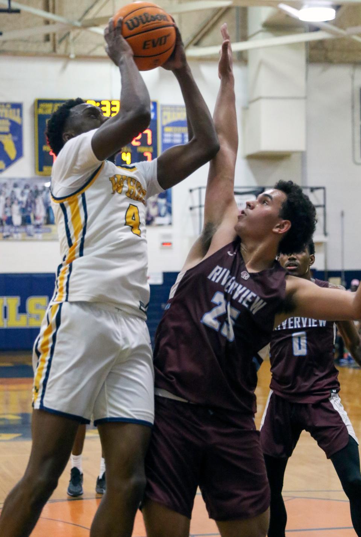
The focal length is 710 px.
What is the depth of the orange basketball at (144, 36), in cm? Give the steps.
Endpoints: (131, 3), (162, 66)
Physical size ≈ 27.2 cm
Size in the image = √((162 - 131)² + (66 - 3)²) = 70 px
Depth = focal length × physical size / size in the image = 710 × 27.2 / 70 = 275.9 cm
